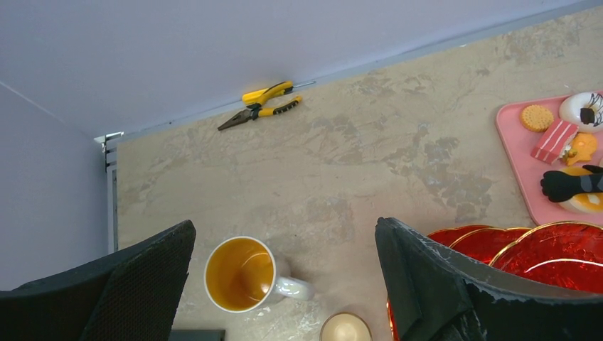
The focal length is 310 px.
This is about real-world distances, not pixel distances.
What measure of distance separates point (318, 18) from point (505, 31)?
1.223 feet

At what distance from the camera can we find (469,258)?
0.095m

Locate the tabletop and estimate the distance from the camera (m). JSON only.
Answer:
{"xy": [370, 149], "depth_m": 0.522}

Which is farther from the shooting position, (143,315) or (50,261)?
(50,261)

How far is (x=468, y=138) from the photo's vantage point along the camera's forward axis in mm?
509

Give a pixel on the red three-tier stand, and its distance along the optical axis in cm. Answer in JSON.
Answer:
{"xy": [555, 251], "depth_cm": 22.5}

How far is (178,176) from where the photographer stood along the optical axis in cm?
54.6

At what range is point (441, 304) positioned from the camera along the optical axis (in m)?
0.085

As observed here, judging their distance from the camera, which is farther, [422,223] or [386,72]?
[386,72]

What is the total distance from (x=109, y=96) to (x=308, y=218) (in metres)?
0.399

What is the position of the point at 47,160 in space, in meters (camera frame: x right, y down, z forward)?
(-0.415, -0.021, 0.485)

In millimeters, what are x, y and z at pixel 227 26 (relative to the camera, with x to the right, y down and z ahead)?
(-120, -224, 464)

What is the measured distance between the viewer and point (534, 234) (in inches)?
8.79

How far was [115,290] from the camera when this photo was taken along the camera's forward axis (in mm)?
80

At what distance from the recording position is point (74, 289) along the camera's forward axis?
6.9 cm

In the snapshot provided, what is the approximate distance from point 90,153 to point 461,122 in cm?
68.5

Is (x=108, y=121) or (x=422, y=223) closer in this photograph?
(x=422, y=223)

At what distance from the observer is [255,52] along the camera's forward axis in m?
0.520

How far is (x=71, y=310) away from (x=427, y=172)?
1.639 ft
